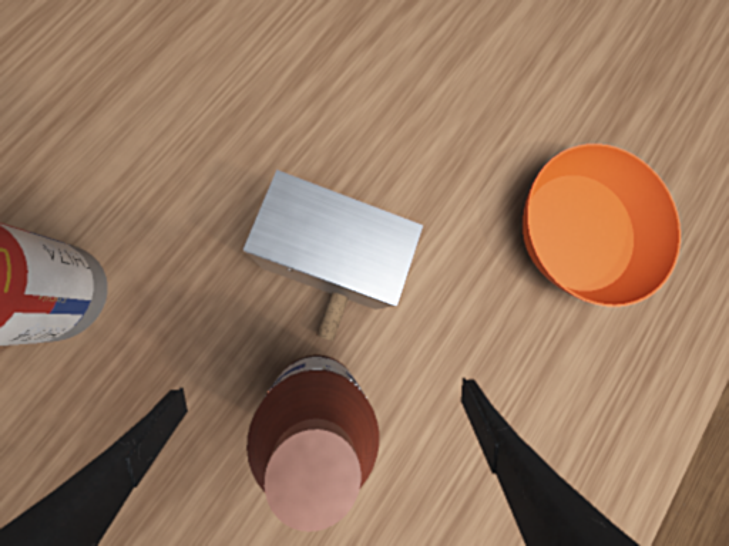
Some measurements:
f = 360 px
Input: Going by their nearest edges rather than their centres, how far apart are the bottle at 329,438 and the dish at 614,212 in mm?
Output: 141 millimetres
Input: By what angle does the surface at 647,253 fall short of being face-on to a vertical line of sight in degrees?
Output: 62 degrees
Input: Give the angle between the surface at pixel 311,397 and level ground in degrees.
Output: 60 degrees
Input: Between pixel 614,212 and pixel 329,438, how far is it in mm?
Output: 276 millimetres
